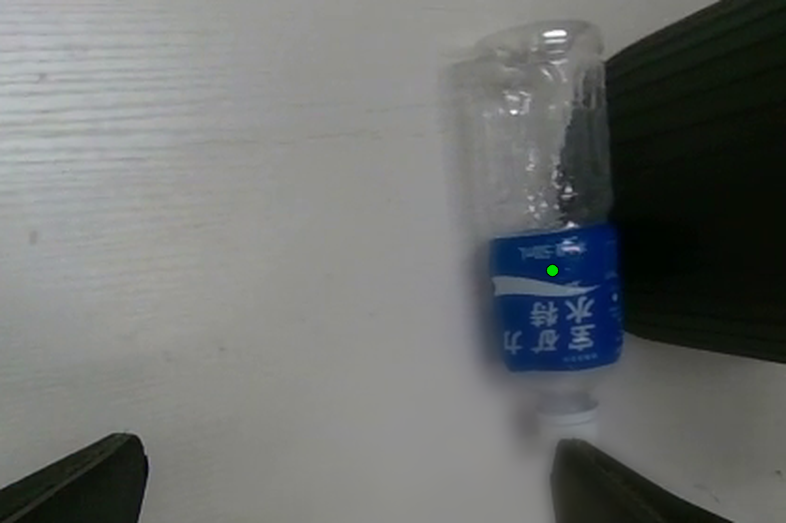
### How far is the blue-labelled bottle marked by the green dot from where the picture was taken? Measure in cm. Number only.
34.6

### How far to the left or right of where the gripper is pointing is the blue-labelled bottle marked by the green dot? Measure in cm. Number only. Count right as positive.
+9.0

